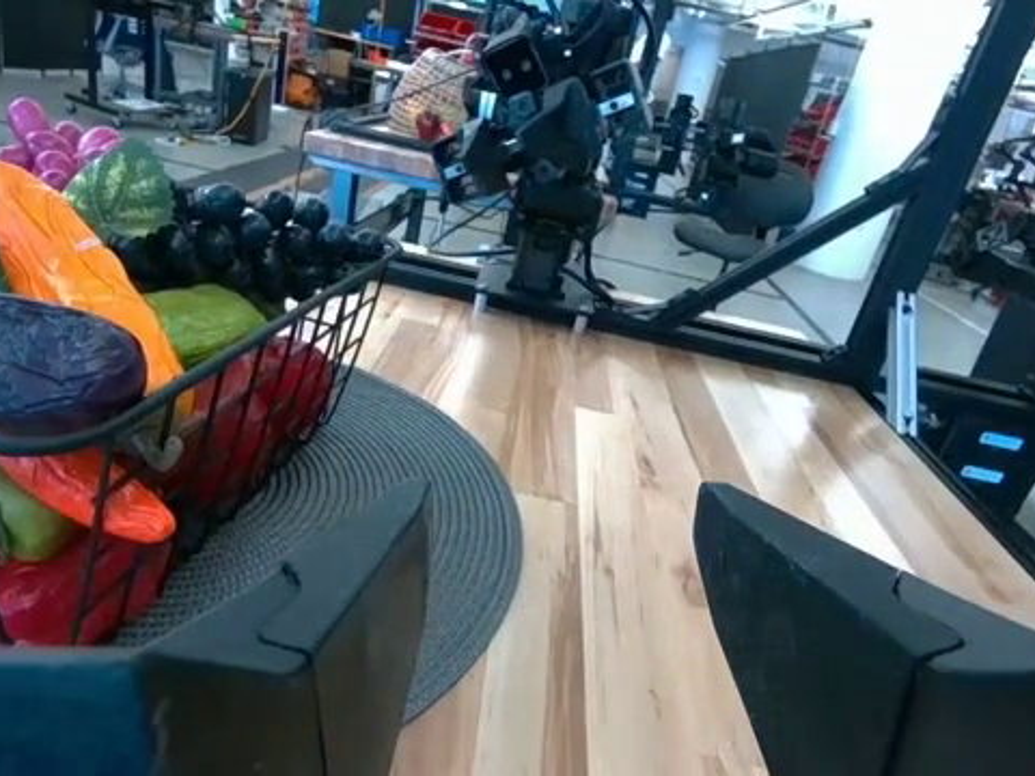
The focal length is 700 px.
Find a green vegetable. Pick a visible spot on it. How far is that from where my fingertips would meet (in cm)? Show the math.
Where the fingertips would meet: pixel (578, 516), depth: about 11.0 cm
Green vegetable: pixel (117, 192), depth: about 28.3 cm
Ahead = object depth - fingertip depth = 28.3 - 11.0 = 17.3 cm
Right of the fingertips: about -17.2 cm
Down from the fingertips: about -10.1 cm
Distance = sqrt(ahead^2 + right^2 + down^2) = sqrt(17.3^2 + (-17.2)^2 + (-10.1)^2) = 26.4 cm
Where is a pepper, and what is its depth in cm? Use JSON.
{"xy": [37, 589], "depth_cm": 22.8}
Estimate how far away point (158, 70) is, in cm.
475.2
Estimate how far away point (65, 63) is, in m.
4.629
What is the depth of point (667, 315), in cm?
74.2
